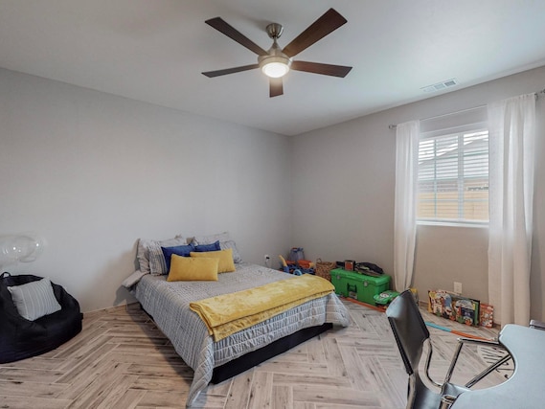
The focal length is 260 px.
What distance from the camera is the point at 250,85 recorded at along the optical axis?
2.98 meters

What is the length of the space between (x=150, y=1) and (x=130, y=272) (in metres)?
2.93

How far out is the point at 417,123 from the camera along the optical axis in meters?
3.46

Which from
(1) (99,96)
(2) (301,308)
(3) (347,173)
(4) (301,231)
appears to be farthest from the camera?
(4) (301,231)

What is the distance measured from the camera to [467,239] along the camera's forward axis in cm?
312

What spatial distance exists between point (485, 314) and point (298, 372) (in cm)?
222

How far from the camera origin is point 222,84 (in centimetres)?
295

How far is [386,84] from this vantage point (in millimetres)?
3016

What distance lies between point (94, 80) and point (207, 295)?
8.57 ft

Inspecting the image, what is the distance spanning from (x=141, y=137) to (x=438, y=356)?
4028 mm

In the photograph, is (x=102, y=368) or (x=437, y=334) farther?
(x=437, y=334)

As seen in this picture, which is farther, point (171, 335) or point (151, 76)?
point (151, 76)

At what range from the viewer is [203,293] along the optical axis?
8.28 ft

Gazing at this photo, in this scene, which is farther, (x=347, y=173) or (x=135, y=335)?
(x=347, y=173)

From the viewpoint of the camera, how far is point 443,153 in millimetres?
3346

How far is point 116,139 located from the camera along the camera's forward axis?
10.6 ft

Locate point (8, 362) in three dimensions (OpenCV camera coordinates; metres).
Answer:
(-2.21, 1.32, 2.15)

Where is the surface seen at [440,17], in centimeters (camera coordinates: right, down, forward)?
(121, -135, 194)

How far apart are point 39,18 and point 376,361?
3.78m

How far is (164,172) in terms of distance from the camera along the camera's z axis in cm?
364

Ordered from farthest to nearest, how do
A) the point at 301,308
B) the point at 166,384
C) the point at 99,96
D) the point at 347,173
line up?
1. the point at 347,173
2. the point at 99,96
3. the point at 301,308
4. the point at 166,384

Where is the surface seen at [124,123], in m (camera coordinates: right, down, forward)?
(-1.88, -1.03, 3.30)

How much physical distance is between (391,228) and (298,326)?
2103 millimetres
